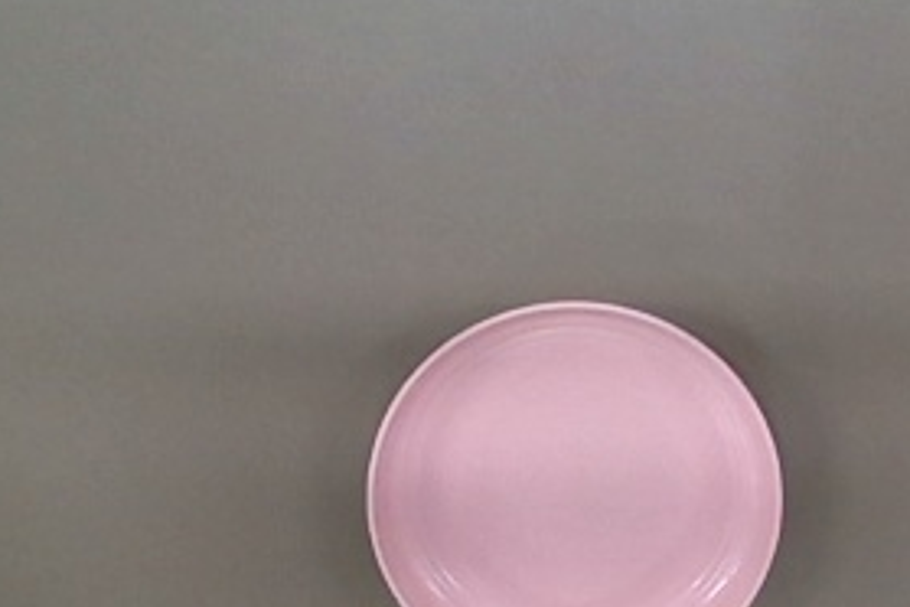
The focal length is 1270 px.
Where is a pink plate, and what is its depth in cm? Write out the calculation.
Location: (575, 478)
Edge pixels: (370, 499), (781, 499)
Size in the image = 781 - 370 = 411 px
Physical size ≈ 19.6 cm
Distance = focal length × physical size / size in the image = 1270 × 19.6 / 411 = 60.6 cm
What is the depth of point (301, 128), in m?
0.592
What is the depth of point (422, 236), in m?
0.602
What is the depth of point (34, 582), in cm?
64.0
